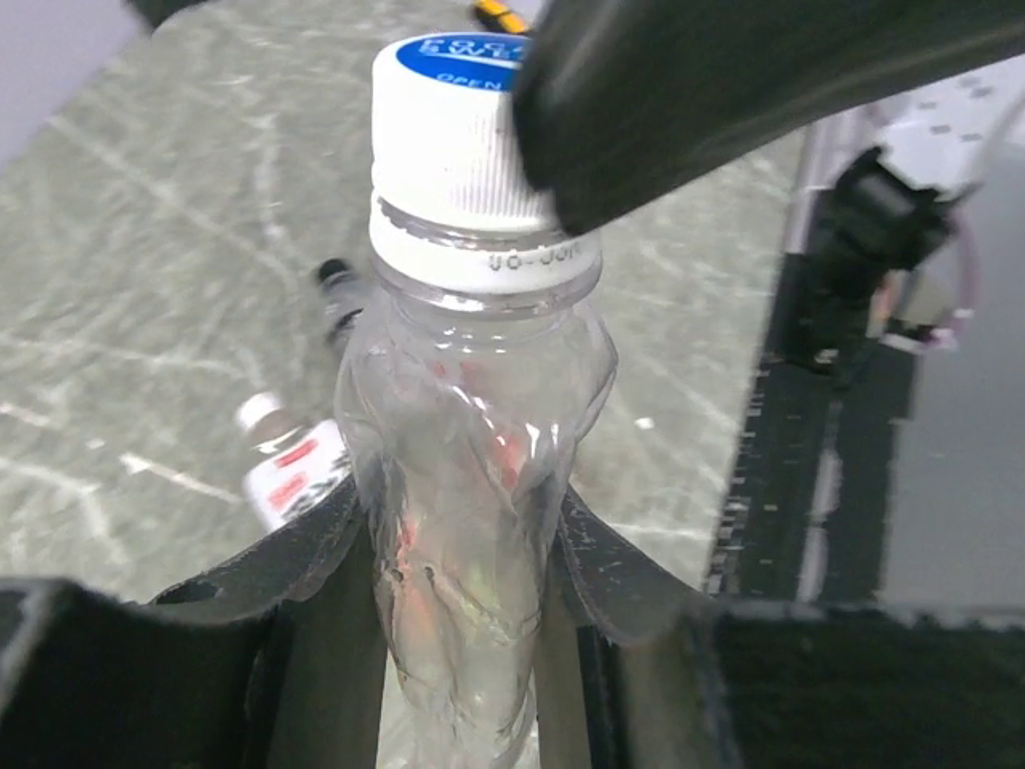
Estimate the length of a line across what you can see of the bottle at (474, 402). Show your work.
True span ≈ 3.9 cm
Edge pixels: (338, 387), (595, 416)
Span in pixels = sqrt((595 - 338)^2 + (416 - 387)^2) = 259 px
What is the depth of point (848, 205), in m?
0.512
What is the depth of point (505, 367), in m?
0.094
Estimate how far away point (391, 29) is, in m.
0.750
